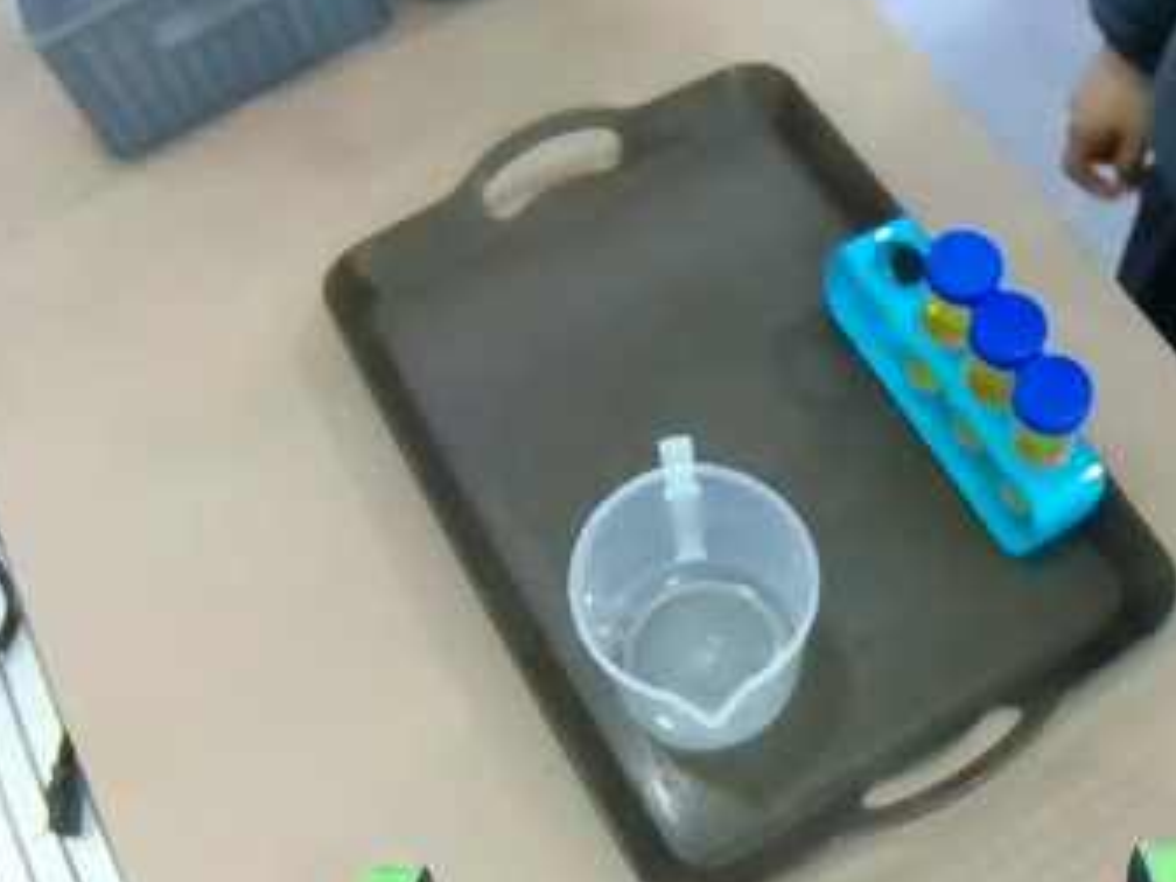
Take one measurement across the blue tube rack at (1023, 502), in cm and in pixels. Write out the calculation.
True size ~ 17.5 cm
Opposite edges: (852, 238), (1068, 526)
Size in the image = sqrt((1068 - 852)**2 + (526 - 238)**2) = 360 px
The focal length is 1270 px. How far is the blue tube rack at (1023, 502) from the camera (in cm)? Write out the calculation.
Distance = focal length * true size / size in the image = 1270 * 17.5 / 360 = 61.7 cm
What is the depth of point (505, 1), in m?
0.751
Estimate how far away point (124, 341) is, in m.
0.656
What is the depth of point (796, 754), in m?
0.572
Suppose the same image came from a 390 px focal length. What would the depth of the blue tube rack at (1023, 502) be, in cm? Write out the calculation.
Distance = focal length * true size / size in the image = 390 * 17.5 / 360 = 19.0 cm
